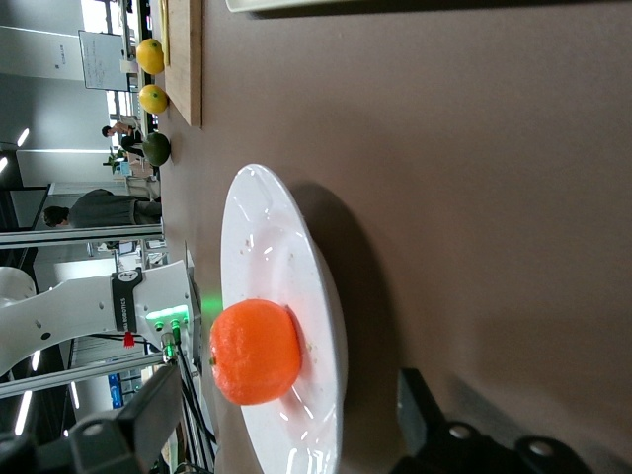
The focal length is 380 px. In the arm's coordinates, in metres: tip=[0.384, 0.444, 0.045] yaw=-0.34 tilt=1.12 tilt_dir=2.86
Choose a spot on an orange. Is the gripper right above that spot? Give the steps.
Orange: at (255, 351)
Spot straight below the gripper: (329, 368)
Gap right in the picture ≈ -0.090 m
Gap up in the picture ≈ -0.029 m (as if seen from straight overhead; perspective puts the point's pixel above the landing spot)
Picture right, in the arm's axes = (cos(yaw), sin(yaw)) = (cos(-0.34), sin(-0.34)) = (0.943, -0.333)
Picture up, in the arm's axes = (-sin(yaw), cos(yaw)) = (0.333, 0.943)
Move = gap right × picture right + gap up × picture up = -0.090 × (0.943, -0.333) + (-0.029) × (0.333, 0.943) = (-0.095, 0.003) m
New position = tip + move = (0.384, 0.444) + (-0.095, 0.003) = (0.289, 0.447) m
Distance to move = √((-0.095)² + 0.003²) = 0.095 m
Lined up (within 0.02 m)? 0.095 ≥ 0.02, so no
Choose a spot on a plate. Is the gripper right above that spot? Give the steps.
Plate: at (273, 262)
Spot straight below the gripper: (329, 368)
Gap right in the picture ≈ -0.144 m
Gap up in the picture ≈ 0.017 m
Picture right, in the arm's axes = (cos(yaw), sin(yaw)) = (cos(-0.34), sin(-0.34)) = (0.943, -0.333)
Picture up, in the arm's axes = (-sin(yaw), cos(yaw)) = (0.333, 0.943)
Move = gap right × picture right + gap up × picture up = -0.144 × (0.943, -0.333) + 0.017 × (0.333, 0.943) = (-0.130, 0.064) m
New position = tip + move = (0.384, 0.444) + (-0.130, 0.064) = (0.254, 0.508) m
Distance to move = √((-0.130)² + 0.064²) = 0.145 m
Lined up (within 0.02 m)? 0.145 ≥ 0.02, so no
